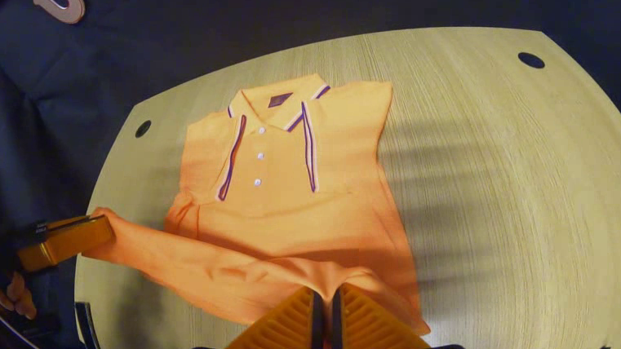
Question: Work out how far the shirt located at <287, 205> is from the table located at <532, 205>. Use mm. A rough figure will do.
Answer: roughly 275 millimeters

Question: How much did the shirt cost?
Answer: The photo doesn't show what the shirt cost.

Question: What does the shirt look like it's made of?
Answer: Soft knitted fabric

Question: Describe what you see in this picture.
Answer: An orange collared shirt lies on a light wood-grain table while a gripper on the left lifts one corner of it, with another gripper's jaws at the bottom edge.

Question: Report the point-to-point distance between pixel <208, 30> and pixel <390, 307>. Use mm. A rough figure will do.
Answer: roughly 587 millimeters

